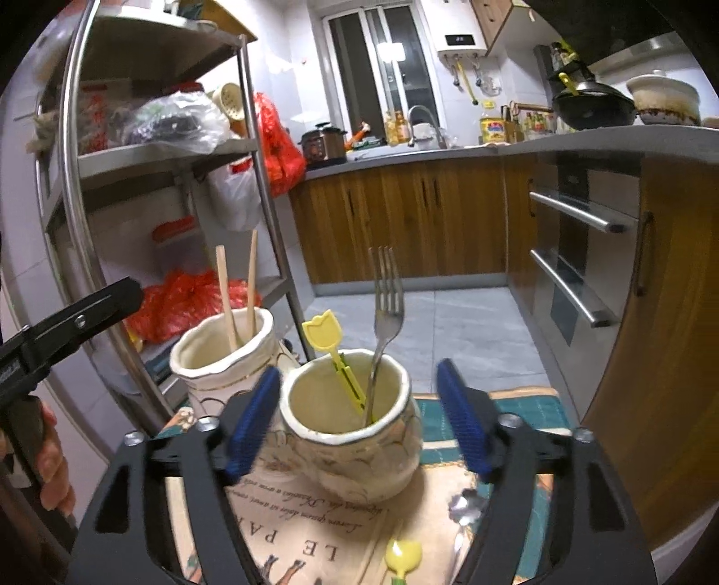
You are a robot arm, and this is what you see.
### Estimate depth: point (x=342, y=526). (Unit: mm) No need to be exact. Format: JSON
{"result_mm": 151}

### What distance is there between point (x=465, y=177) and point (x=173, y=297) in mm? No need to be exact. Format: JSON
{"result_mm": 1347}

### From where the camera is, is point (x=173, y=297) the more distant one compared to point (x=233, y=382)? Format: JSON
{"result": true}

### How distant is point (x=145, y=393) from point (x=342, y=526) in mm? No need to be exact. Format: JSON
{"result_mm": 412}

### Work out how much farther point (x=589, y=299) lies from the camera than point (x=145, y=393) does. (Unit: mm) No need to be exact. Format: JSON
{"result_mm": 144}

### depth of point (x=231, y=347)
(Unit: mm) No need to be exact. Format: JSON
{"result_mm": 202}

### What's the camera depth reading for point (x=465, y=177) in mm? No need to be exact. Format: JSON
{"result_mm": 1247}

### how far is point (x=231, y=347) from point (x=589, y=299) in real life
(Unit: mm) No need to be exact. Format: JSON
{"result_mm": 720}

